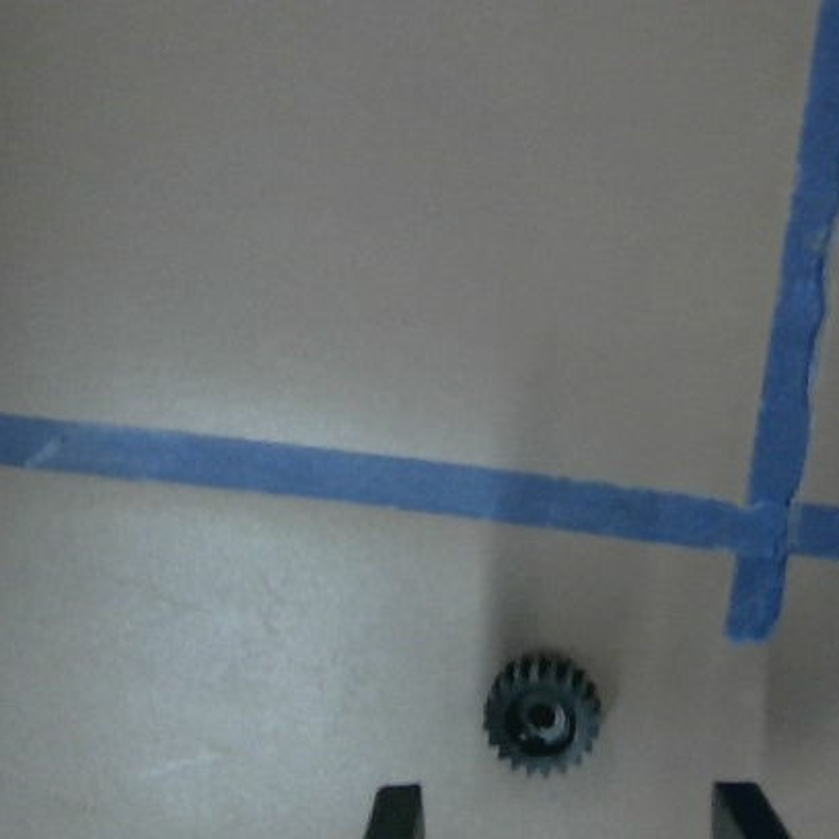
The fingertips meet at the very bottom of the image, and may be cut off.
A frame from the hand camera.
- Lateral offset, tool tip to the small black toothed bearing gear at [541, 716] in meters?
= 0.003 left
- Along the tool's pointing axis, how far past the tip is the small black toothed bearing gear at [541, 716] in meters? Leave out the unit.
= 0.025
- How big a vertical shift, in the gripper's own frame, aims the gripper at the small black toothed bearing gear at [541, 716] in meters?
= 0.012 up
